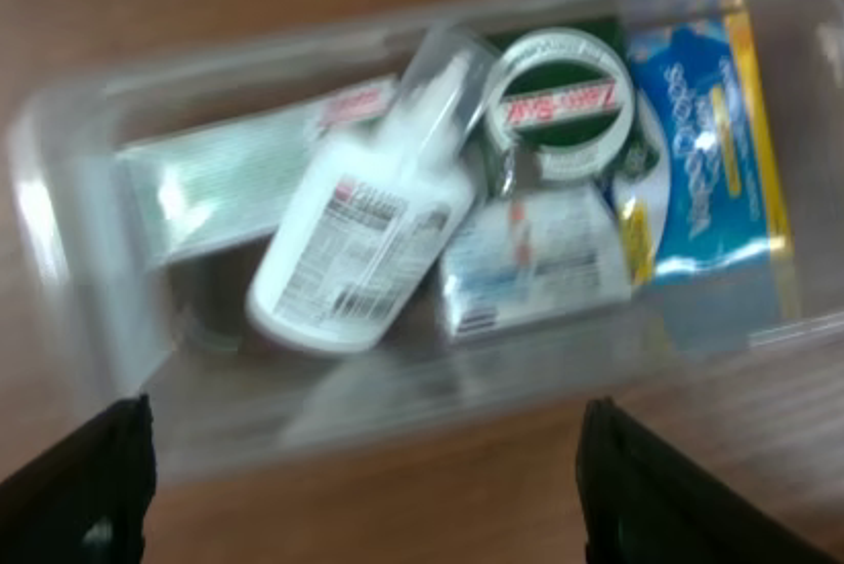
**Question:** Tell me the width of the white bottle in the real world. Use cm. Number only.
**Answer:** 6.3

**Question:** Can you tell how far the white bottle is from the camera in cm? Number only.
**Answer:** 26.4

**Question:** Need the white bottle's length. Use cm. Number only.
**Answer:** 14.4

**Question:** Estimate how far from the lens the container near (257, 403) is. Use cm. Number only.
**Answer:** 31.0

**Question:** Distance of the white bottle near (384, 193) relative to the container near (257, 403) in cm? Number only.
**Answer:** 12.2

